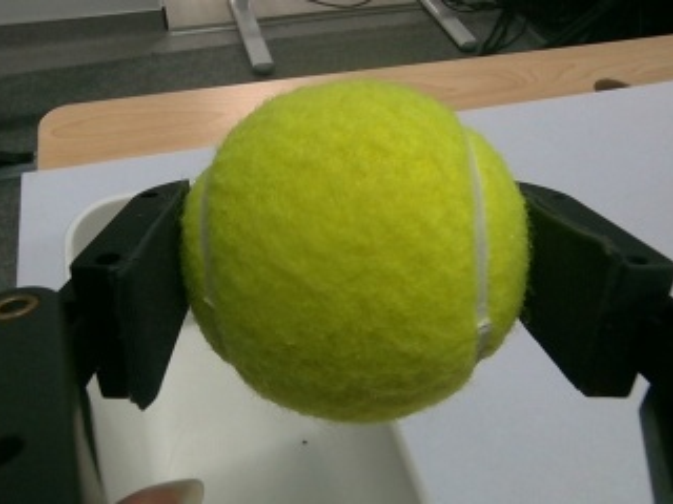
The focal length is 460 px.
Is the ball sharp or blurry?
Sharp
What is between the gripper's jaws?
Ball
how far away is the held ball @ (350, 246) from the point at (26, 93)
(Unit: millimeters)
1667
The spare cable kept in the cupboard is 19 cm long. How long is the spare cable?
19 cm
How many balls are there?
One ball
